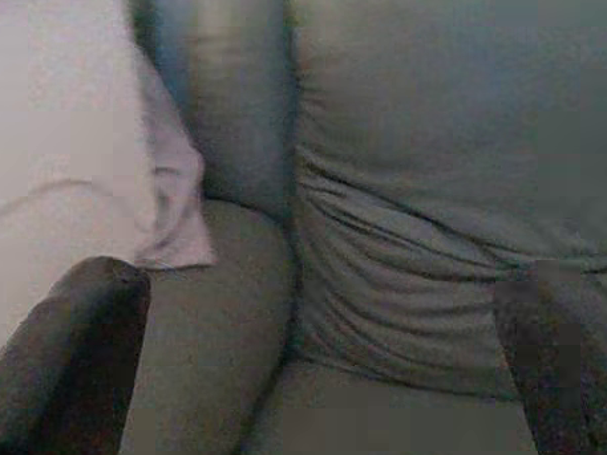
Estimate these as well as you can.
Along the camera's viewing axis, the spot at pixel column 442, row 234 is 58.0 cm out.
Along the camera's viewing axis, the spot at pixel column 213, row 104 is 69.7 cm out.
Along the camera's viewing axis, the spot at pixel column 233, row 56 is 68.0 cm out.
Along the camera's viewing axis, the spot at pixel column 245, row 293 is 57.8 cm out.
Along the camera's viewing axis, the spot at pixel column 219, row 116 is 69.4 cm out.
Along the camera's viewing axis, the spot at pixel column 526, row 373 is 8.8 cm out.
